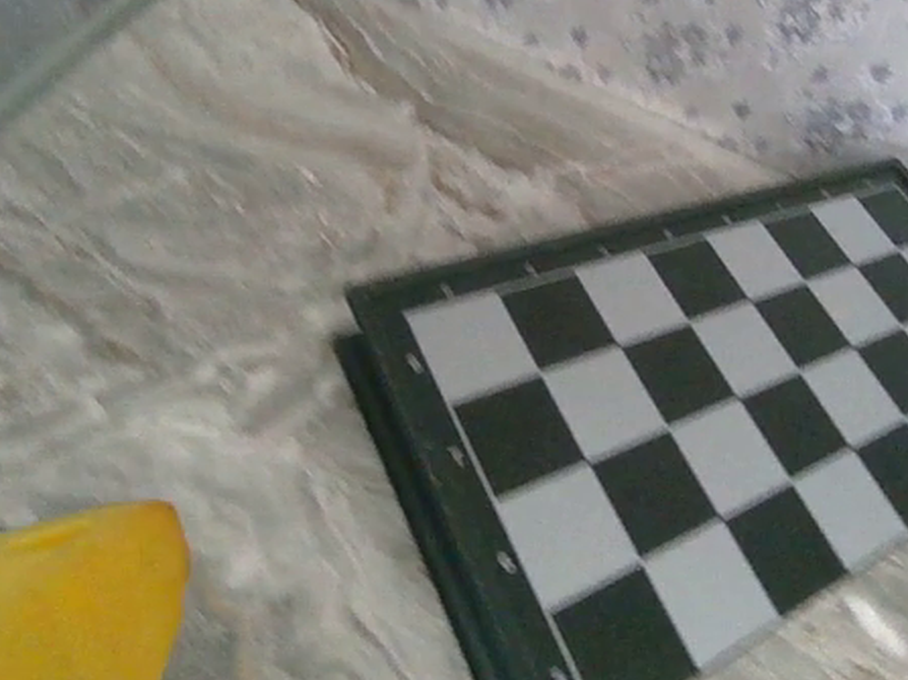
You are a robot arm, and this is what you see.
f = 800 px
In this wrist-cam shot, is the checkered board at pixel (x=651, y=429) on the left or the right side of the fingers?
right

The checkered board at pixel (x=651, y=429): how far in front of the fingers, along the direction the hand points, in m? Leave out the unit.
0.186

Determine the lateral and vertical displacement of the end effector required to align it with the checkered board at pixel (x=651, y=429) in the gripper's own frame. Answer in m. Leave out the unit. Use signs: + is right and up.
0.029, -0.132

